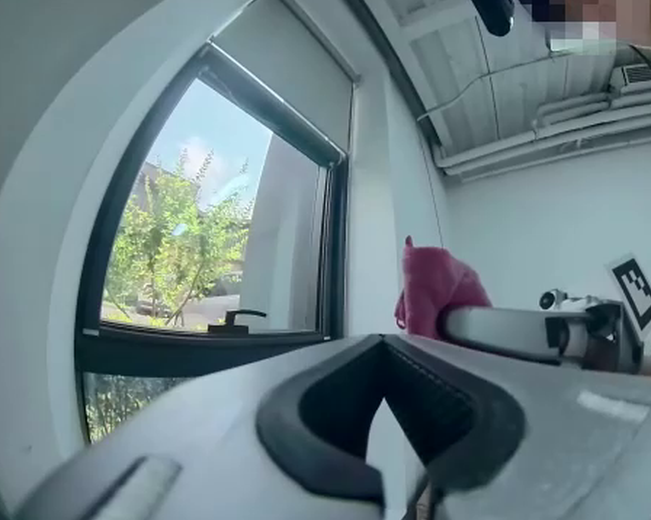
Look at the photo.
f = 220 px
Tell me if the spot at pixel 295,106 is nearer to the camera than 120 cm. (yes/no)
Yes
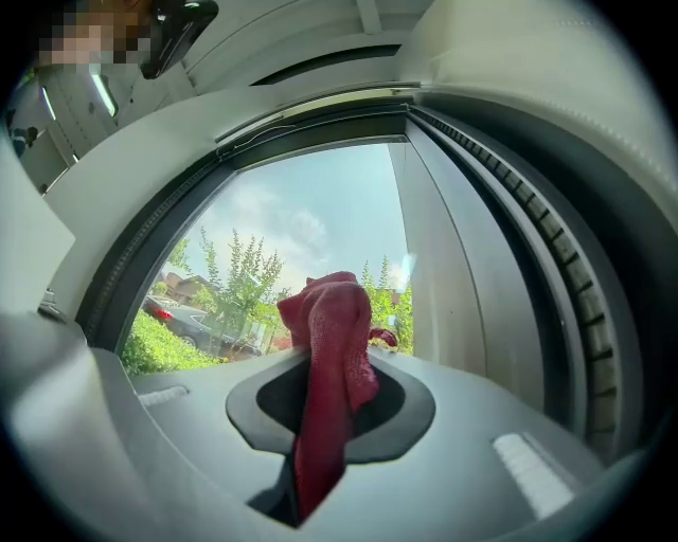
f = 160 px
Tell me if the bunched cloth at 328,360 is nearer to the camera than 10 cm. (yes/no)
Yes
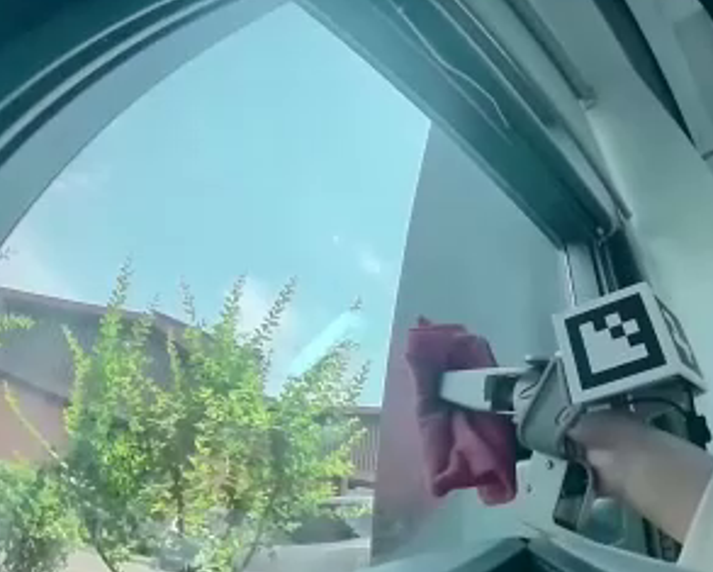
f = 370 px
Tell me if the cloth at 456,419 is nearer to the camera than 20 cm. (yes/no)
No
